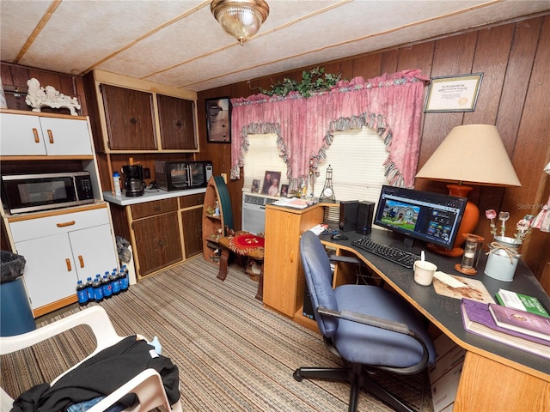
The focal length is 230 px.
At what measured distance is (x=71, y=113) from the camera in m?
2.38

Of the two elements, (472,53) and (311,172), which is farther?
(311,172)

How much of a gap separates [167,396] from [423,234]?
66.6 inches

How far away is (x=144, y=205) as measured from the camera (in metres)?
2.56

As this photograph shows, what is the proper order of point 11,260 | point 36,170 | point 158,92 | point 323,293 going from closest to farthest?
point 323,293
point 11,260
point 36,170
point 158,92

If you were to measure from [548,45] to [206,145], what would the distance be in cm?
323

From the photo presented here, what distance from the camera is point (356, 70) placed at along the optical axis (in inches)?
77.9

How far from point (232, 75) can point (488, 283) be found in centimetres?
277

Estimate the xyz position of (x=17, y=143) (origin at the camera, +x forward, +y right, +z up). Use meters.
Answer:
(1.84, -2.07, 0.50)

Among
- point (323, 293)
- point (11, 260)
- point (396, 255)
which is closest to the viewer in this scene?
point (323, 293)

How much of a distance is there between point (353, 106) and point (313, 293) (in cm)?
163

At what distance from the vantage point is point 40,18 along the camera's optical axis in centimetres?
140

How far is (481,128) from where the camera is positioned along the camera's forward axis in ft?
4.30

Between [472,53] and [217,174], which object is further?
[217,174]

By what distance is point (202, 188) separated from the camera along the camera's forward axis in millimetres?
3117

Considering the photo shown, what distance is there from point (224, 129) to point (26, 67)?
191cm

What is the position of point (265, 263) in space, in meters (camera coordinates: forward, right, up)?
(2.07, -0.08, -0.52)

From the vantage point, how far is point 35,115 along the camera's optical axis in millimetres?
1903

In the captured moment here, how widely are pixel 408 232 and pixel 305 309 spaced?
1033 millimetres

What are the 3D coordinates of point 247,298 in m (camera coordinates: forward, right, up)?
(2.34, -0.28, -0.94)

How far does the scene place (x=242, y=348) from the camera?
68.6 inches

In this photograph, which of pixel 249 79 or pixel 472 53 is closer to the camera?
pixel 472 53

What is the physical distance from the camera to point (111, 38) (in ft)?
5.44
